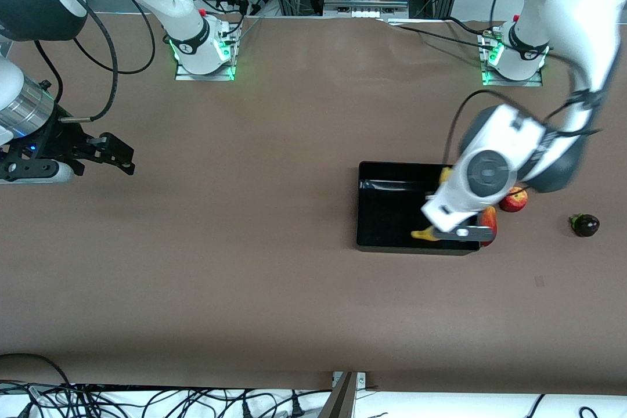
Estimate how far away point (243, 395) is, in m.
0.951
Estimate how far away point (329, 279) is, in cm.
104.6
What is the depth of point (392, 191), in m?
1.127
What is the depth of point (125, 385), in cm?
96.3
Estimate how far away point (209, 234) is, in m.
1.088
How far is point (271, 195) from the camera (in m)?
1.126
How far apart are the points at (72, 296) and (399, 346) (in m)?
0.895
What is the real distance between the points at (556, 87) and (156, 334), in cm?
141.2
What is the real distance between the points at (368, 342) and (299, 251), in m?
0.312
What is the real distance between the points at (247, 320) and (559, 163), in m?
0.827
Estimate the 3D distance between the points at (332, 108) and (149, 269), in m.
0.721
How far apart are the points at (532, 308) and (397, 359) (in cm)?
39.0
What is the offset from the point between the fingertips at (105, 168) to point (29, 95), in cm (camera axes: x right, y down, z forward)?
4.1, -7.0, -20.5
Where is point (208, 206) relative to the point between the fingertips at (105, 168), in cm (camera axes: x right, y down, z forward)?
1.5, 6.4, 43.6
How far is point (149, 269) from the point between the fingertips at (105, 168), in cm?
46.4
